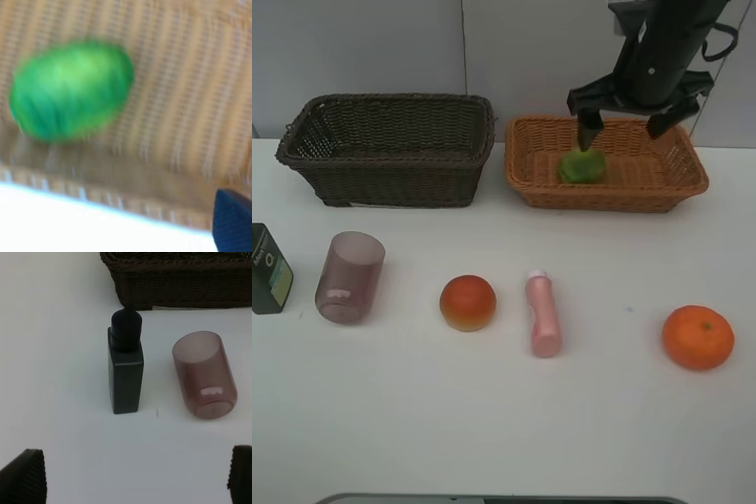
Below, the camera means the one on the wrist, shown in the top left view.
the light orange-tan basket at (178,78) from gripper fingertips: 0.167 m
